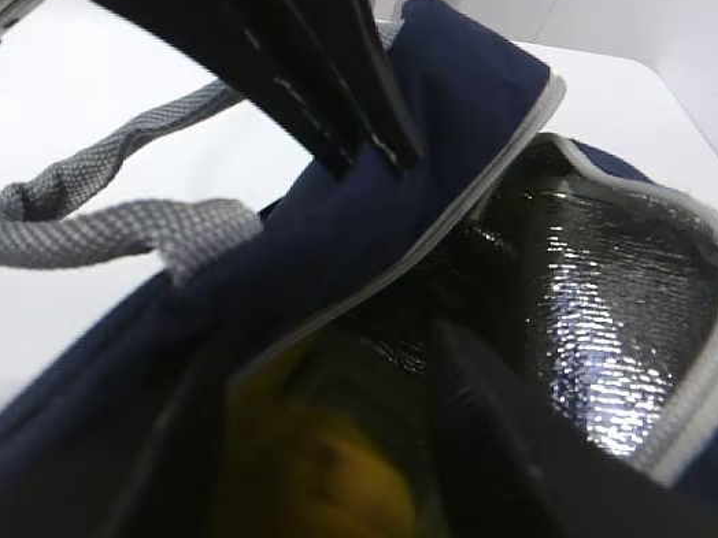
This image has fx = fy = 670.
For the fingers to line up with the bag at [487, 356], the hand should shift 0.025 m to the right.
